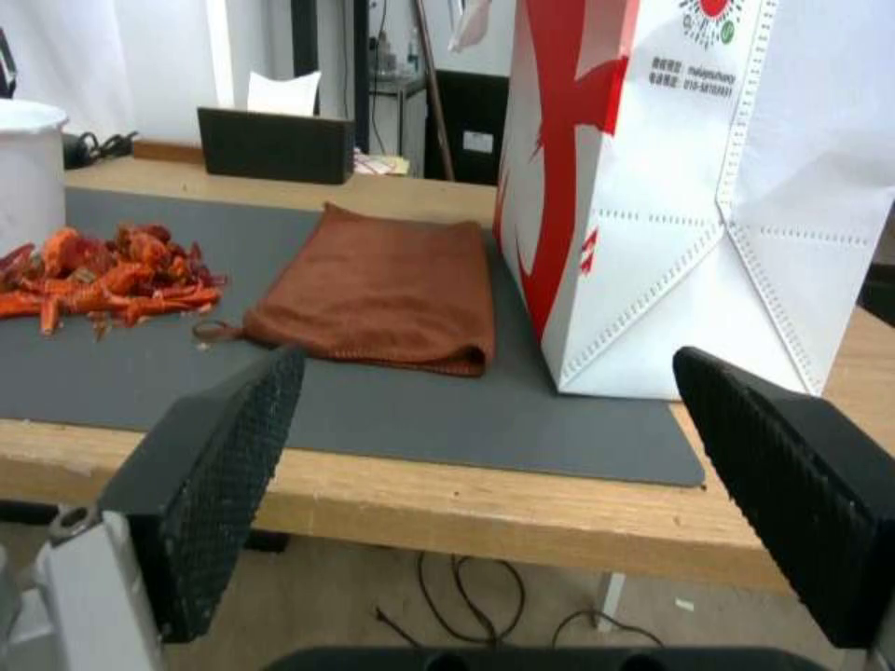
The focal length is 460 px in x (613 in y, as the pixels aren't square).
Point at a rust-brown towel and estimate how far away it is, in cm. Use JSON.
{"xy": [387, 292], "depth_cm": 40.6}
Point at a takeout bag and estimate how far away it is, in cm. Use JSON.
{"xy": [697, 161], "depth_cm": 27.7}
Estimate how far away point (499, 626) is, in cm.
107.7
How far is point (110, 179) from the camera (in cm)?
68.6
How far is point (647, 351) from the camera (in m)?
0.317
